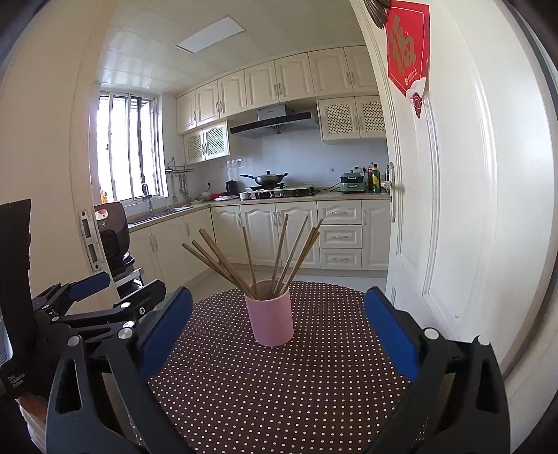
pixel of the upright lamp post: not in the image
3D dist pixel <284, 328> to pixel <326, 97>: 81.5 inches
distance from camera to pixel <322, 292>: 20.5 inches
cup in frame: true
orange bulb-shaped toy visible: false
